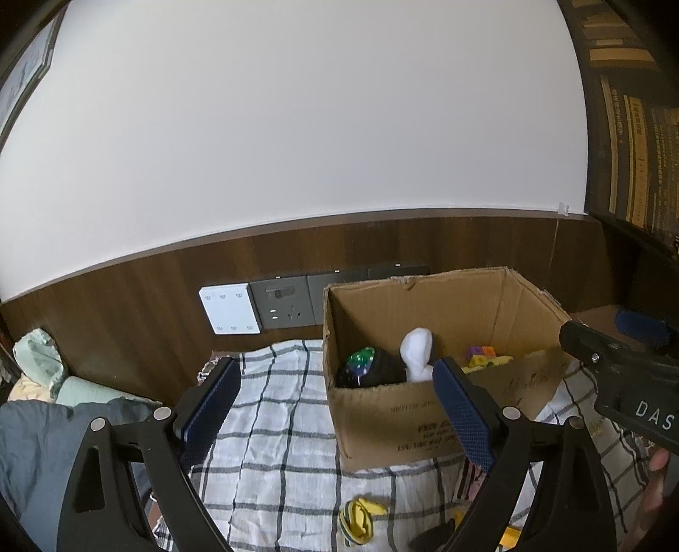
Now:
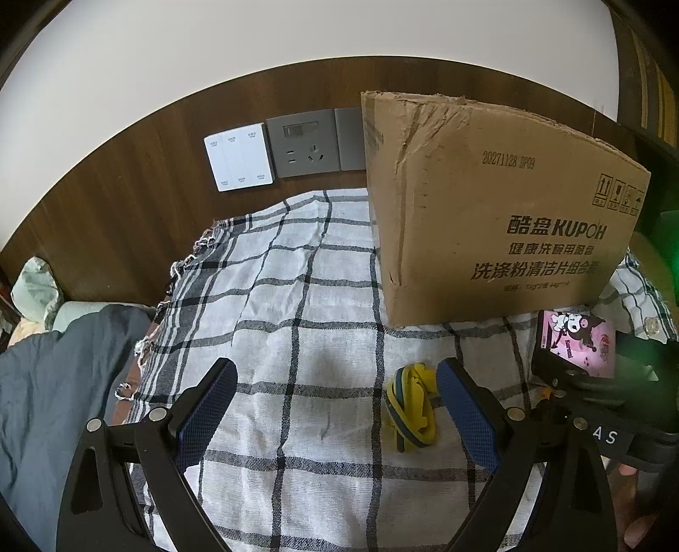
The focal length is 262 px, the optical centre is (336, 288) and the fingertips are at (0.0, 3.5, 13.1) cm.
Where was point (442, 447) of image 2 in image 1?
[375, 544]
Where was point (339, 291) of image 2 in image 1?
[313, 442]
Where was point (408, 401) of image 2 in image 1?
[353, 520]
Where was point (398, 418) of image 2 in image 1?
[345, 531]
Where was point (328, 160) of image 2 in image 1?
[304, 317]
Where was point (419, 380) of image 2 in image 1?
[362, 507]
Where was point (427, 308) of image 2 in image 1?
[372, 459]
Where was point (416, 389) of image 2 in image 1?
[359, 513]
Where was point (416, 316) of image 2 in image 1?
[365, 464]
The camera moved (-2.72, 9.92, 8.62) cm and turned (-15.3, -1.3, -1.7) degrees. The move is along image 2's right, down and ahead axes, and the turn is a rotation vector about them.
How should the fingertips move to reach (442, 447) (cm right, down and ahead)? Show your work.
Match in image 1: (375, 544)
Lens distortion: too large to triangulate
Depth ≈ 12.4 cm
Right of the camera ≈ 6.2 cm
Down from the camera ≈ 9.4 cm
Offset = (right, down, depth) - fingertips = (6.2, 9.4, 12.4) - (0.0, 3.5, 13.1) = (6.2, 5.9, -0.7) cm
Between the fingers? no
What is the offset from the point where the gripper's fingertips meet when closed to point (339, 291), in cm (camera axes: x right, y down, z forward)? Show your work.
Match in image 1: (313, 442)
Lens distortion: too large to triangulate
Depth ≈ 21.6 cm
Right of the camera = (x - centre x) × depth / focal length = (339 - 336) × 21.6 / 262 = 0.2 cm
Down from the camera = (y - centre y) × depth / focal length = (291 - 288) × 21.6 / 262 = 0.2 cm
Offset = (right, down, depth) - fingertips = (0.2, 0.2, 21.6) - (0.0, 3.5, 13.1) = (0.2, -3.3, 8.5) cm
Between the fingers? no
